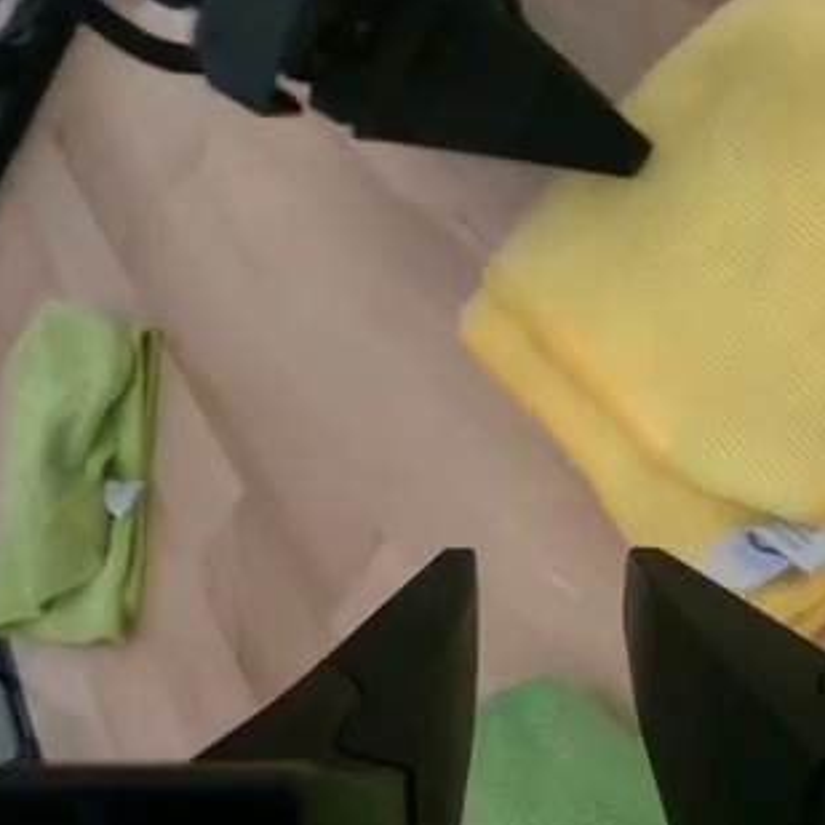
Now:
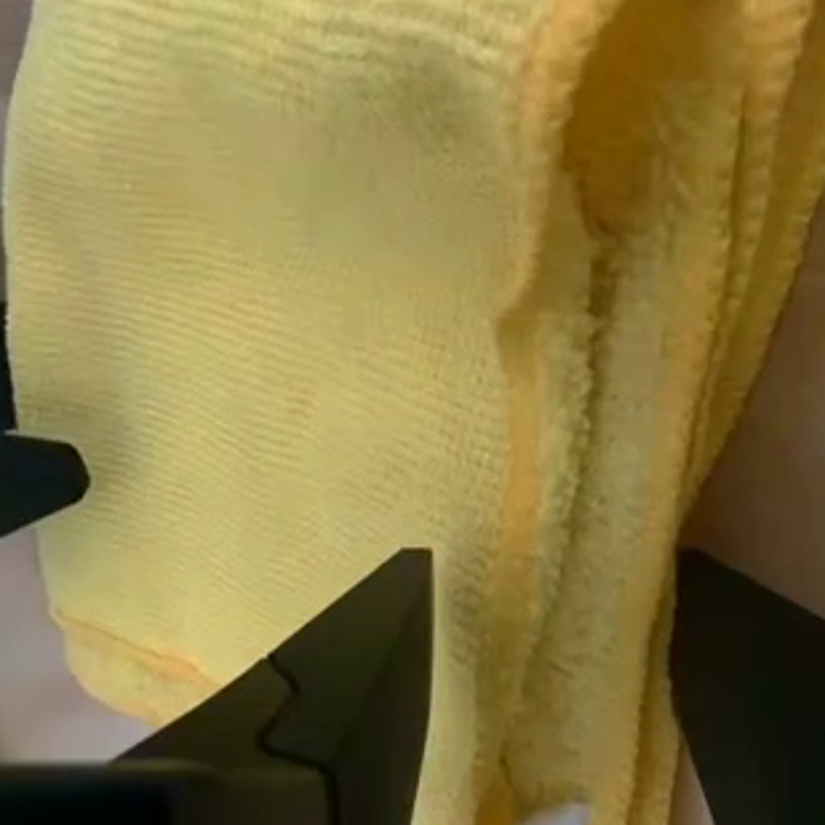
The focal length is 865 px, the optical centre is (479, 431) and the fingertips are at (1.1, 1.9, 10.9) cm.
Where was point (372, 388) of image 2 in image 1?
out of view
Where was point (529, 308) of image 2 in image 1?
out of view
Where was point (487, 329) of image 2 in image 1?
out of view
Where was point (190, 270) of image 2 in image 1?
[794, 158]
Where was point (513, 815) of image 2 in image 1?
out of view
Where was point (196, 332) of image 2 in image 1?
[765, 183]
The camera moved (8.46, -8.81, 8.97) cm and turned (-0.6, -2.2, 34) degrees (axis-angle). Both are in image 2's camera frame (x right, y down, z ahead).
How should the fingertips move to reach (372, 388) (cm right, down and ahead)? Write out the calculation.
Match in image 1: out of view, so can't triangulate
Estimated depth ≈ 12.0 cm
Right of the camera = (x - centre x) * depth / focal length = (372 - 479) * 12.0 / 865 = -1.5 cm
Down from the camera = (y - centre y) * depth / focal length = (388 - 431) * 12.0 / 865 = -0.6 cm
Offset = (right, down, depth) - fingertips = (-1.5, -0.6, 12.0) - (1.1, 1.9, 10.9) = (-2.6, -2.5, 1.1) cm
Between the fingers? no
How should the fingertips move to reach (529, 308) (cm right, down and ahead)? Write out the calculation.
Match in image 1: out of view, so can't triangulate
Estimated depth ≈ 9.3 cm
Right of the camera = (x - centre x) * depth / focal length = (529 - 479) * 9.3 / 865 = 0.5 cm
Down from the camera = (y - centre y) * depth / focal length = (308 - 431) * 9.3 / 865 = -1.3 cm
Offset = (right, down, depth) - fingertips = (0.5, -1.3, 9.3) - (1.1, 1.9, 10.9) = (-0.6, -3.2, -1.6) cm
Between the fingers? no
